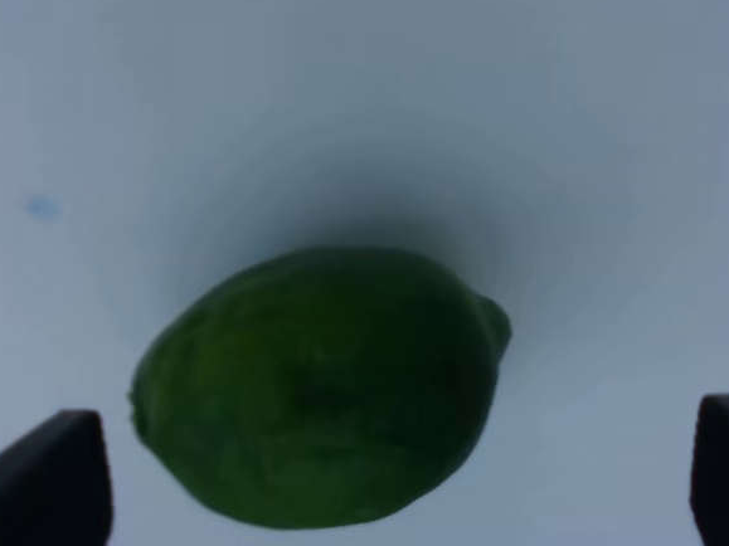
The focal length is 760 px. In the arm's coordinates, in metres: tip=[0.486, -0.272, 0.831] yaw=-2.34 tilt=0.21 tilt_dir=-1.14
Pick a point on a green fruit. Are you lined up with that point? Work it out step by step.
Green fruit: at (319, 384)
Where the gripper would land: (378, 352)
Gap right in the picture ~ -0.013 m
Gap up in the picture ~ -0.005 m
Picture right, in the arm's axes = (cos(yaw), sin(yaw)) = (cos(-2.34), sin(-2.34)) = (-0.696, -0.718)
Picture up, in the arm's axes = (-sin(yaw), cos(yaw)) = (0.718, -0.696)
Move = gap right * picture right + gap up * picture up = -0.013 * (-0.696, -0.718) + (-0.005) * (0.718, -0.696) = (0.005, 0.013) m
Goal = tip + move = (0.486, -0.272) + (0.005, 0.013) = (0.491, -0.259) m
Length of the move = sqrt(0.005**2 + 0.013**2) = 0.014 m
Lined up (within 0.02 m)? 0.014 < 0.02, so yes
